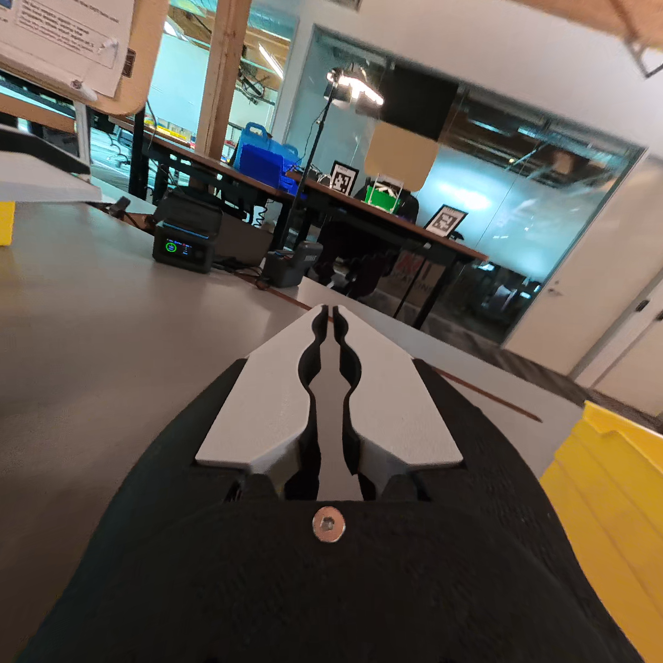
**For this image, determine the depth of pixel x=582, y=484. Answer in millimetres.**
194 millimetres

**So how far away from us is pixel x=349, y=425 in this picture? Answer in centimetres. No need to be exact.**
7 centimetres

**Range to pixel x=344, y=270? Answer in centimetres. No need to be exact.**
241 centimetres

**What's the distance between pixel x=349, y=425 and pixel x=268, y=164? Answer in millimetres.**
1940 millimetres

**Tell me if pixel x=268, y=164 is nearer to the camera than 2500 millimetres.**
yes

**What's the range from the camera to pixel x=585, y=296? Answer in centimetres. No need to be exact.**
335 centimetres

